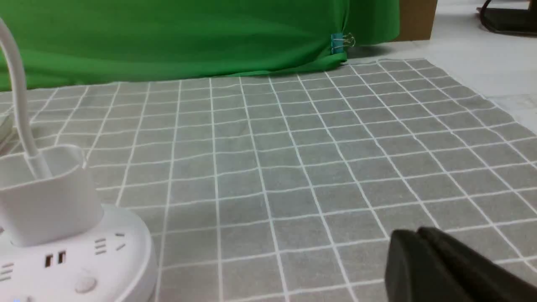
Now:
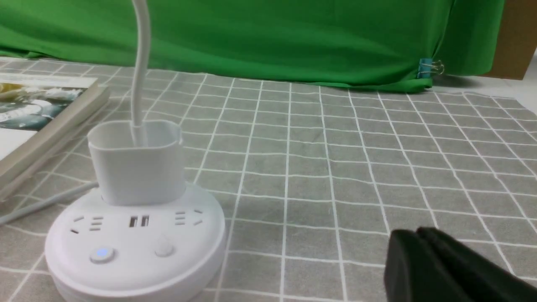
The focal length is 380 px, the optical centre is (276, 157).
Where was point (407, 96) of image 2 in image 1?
[326, 73]
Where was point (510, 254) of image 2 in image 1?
[435, 211]
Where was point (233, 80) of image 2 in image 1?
[149, 85]
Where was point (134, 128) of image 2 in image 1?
[30, 160]
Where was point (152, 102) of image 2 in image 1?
[63, 124]
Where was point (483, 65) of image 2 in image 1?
[391, 31]
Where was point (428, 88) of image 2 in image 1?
[343, 62]
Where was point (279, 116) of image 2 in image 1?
[201, 115]
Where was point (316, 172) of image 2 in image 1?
[244, 166]
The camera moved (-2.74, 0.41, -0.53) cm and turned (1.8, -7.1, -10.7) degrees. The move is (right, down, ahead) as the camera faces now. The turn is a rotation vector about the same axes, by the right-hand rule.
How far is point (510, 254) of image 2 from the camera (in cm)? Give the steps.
In image 1: (435, 211)
Lens distortion: small
Without the rotation = (435, 211) rotated by (-1.8, 7.1, 10.7) degrees = (479, 262)
Shift in x = 479 - 510 = -31 px
Pixels from centre = 479 - 276 = 203 px
Depth = (focal length * move right - pixels from centre * move ahead) / shift = (380 * (-2.74) - 203 * (-0.53)) / (-31) = (-1041.2 - (-107.59)) / (-31) = -933.61 / (-31) = 30.1 cm
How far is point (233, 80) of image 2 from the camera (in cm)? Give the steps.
In image 1: (149, 85)
Lens distortion: small
Without the rotation = (149, 85) rotated by (-1.8, 7.1, 10.7) degrees = (214, 82)
Shift in x = 214 - 233 = -19 px
Pixels from centre = 214 - 276 = -62 px
Depth = (focal length * move right - pixels from centre * move ahead) / shift = (380 * (-2.74) - (-62) * (-0.53)) / (-19) = (-1041.2 - 32.86) / (-19) = -1074.06 / (-19) = 56.5 cm
